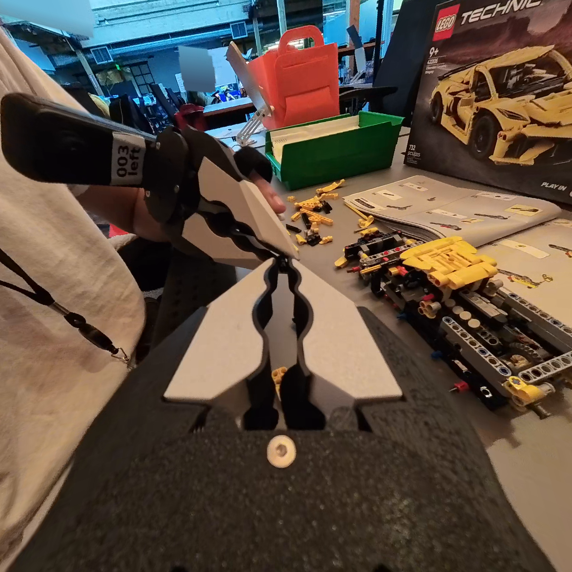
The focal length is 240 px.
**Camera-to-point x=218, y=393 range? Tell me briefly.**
Depth: 6 cm.

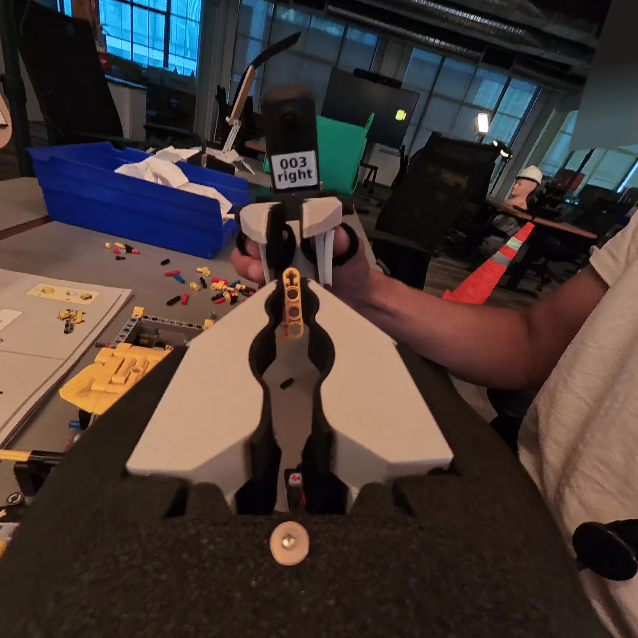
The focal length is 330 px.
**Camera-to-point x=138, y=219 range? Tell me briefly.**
Depth: 49 cm.

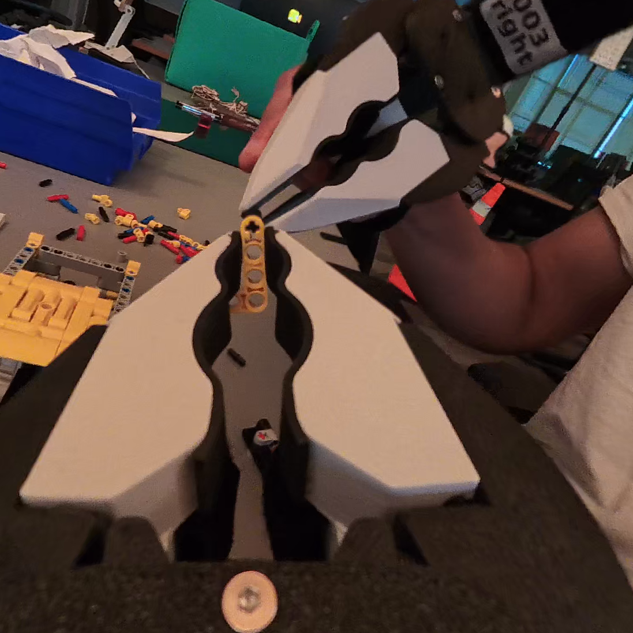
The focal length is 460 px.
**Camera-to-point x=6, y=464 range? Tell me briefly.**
Depth: 6 cm.

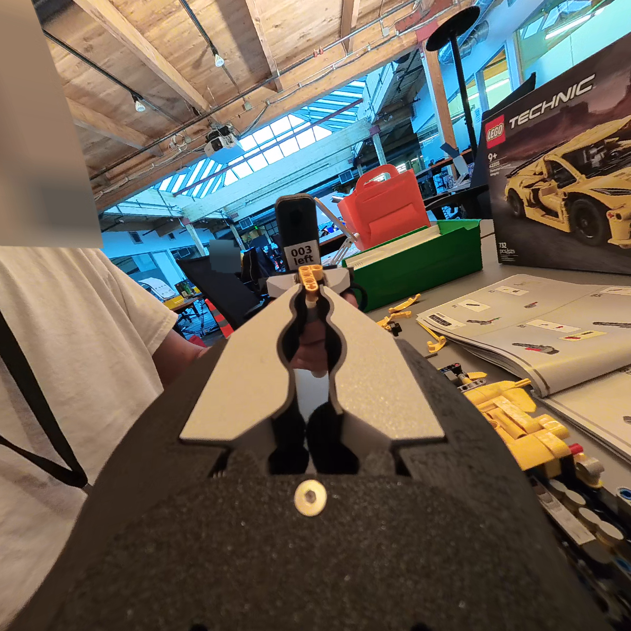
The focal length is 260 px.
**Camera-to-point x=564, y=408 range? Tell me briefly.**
Depth: 21 cm.

